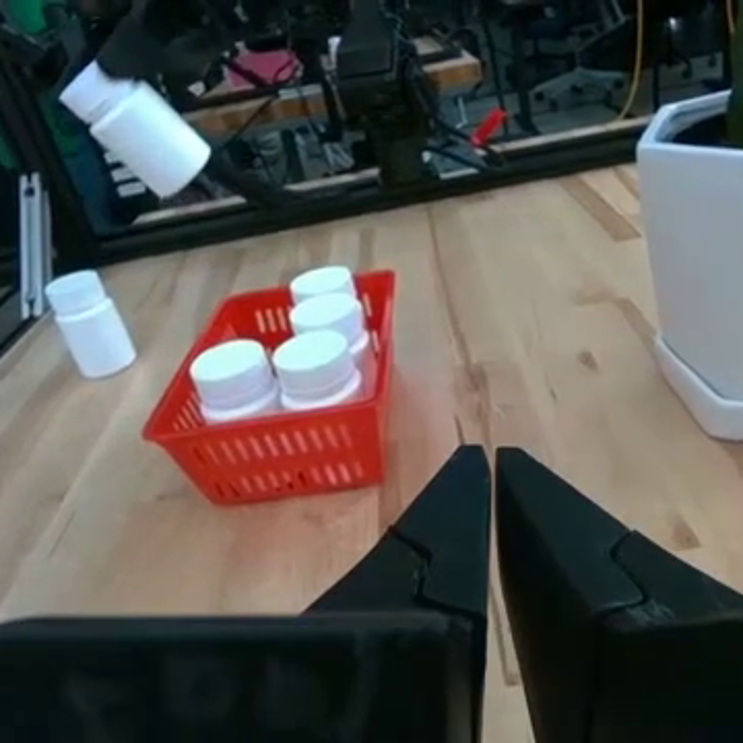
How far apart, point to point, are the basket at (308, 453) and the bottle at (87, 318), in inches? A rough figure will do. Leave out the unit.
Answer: 10
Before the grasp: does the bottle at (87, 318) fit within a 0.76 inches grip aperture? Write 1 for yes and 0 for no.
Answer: 0
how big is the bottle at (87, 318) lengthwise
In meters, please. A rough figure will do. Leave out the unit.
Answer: 0.08
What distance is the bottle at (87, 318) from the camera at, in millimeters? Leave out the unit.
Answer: 473
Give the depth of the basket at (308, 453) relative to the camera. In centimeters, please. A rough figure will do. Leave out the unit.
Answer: 32
